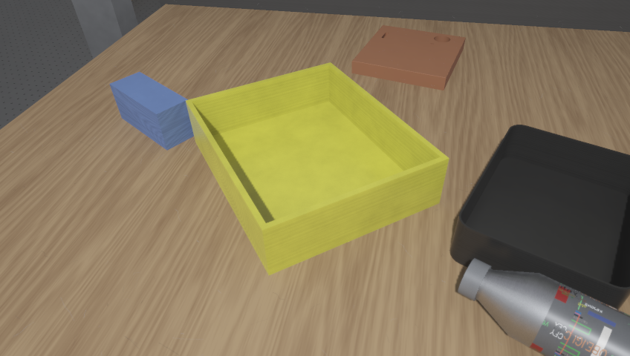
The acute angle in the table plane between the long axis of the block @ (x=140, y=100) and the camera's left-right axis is 43°.
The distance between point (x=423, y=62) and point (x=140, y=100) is 38.3 cm.
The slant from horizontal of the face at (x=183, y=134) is 90°.
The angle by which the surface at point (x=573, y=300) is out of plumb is 87°.
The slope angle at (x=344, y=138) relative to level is 0°.
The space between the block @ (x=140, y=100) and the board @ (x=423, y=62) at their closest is 25.0 cm.
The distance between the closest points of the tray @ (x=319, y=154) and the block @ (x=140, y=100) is 1.1 cm.
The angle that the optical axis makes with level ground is 41°.
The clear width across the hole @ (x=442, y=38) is 2.5 cm.
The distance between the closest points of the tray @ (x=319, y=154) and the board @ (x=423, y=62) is 8.7 cm.
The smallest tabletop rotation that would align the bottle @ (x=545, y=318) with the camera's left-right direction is 37°.
